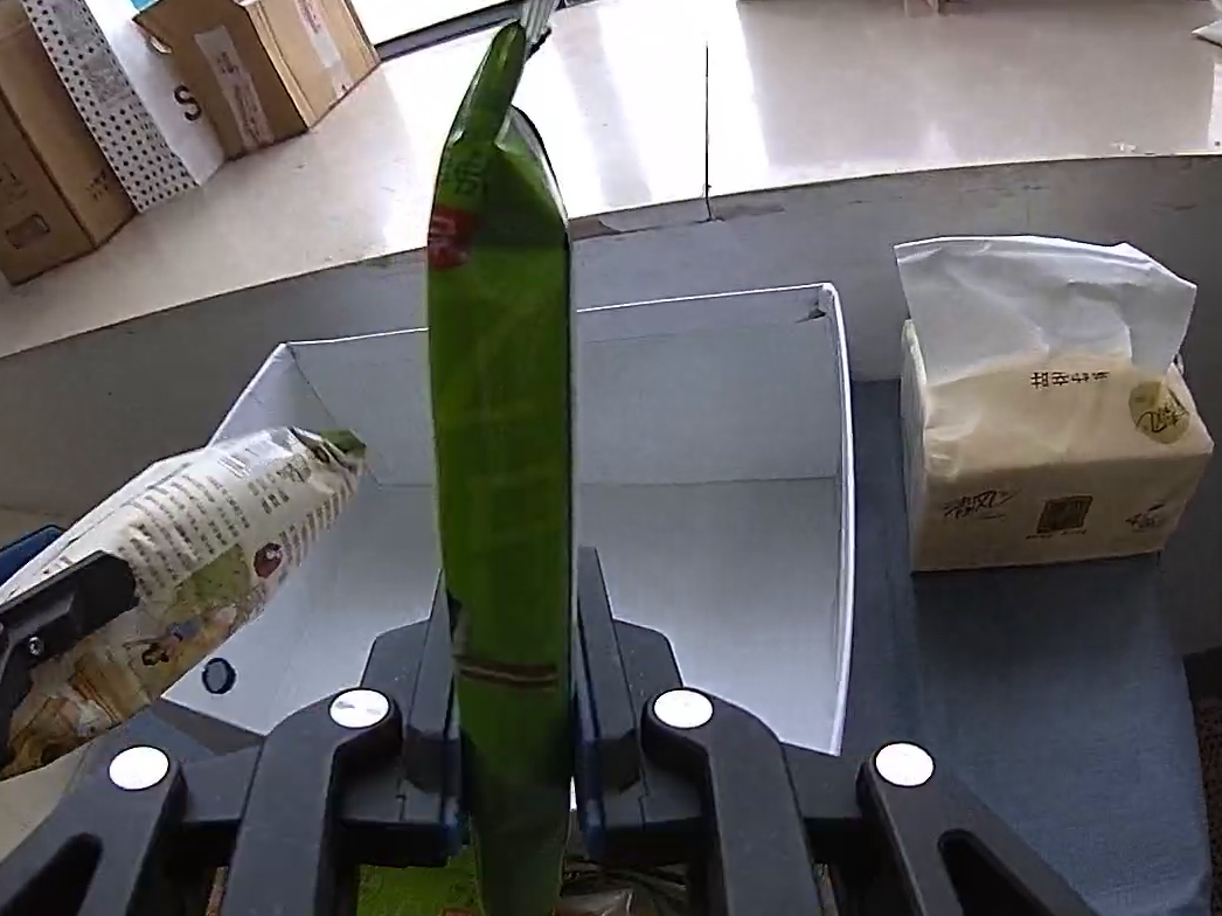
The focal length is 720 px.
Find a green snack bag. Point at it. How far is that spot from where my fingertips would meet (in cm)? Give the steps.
Where the fingertips would meet: pixel (518, 585), depth ~ 12.9 cm
Green snack bag: pixel (497, 229), depth ~ 6.1 cm
Ahead = object depth - fingertip depth = 6.1 - 12.9 = -6.8 cm
Right of the fingertips ~ -0.2 cm
Down from the fingertips ~ -5.0 cm
Straight-line distance = sqrt(ahead**2 + right**2 + down**2) = sqrt((-6.8)**2 + (-0.2)**2 + (-5.0)**2) = 8.4 cm
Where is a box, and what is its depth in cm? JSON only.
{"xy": [276, 55], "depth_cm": 67.0}
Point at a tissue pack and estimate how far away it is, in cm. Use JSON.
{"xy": [1054, 435], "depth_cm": 21.8}
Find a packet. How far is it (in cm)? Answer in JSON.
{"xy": [217, 525], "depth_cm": 20.4}
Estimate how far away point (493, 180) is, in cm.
6.0
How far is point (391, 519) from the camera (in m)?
0.425
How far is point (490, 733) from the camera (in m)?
0.076
